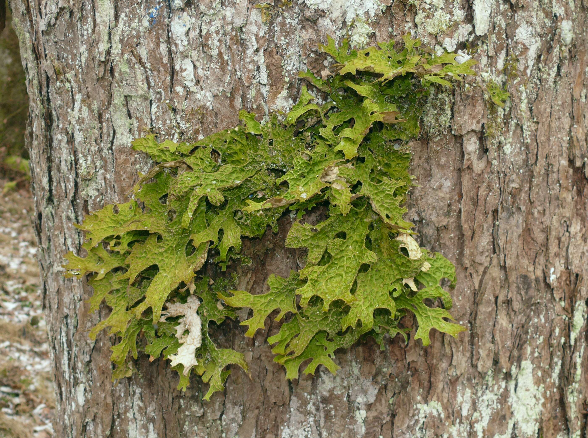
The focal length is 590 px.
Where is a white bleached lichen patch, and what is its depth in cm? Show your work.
Location: (183, 326)
Opposite edges: (187, 375), (188, 297)
Size in pixels = √((188 - 187)² + (375 - 297)²) = 78 px
True size ≈ 4.8 cm
Distance = focal length · true size / size in pixels = 590 · 4.8 / 78 = 36.3 cm
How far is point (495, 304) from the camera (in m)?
0.369
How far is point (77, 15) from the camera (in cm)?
37.3
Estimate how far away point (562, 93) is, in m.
0.364
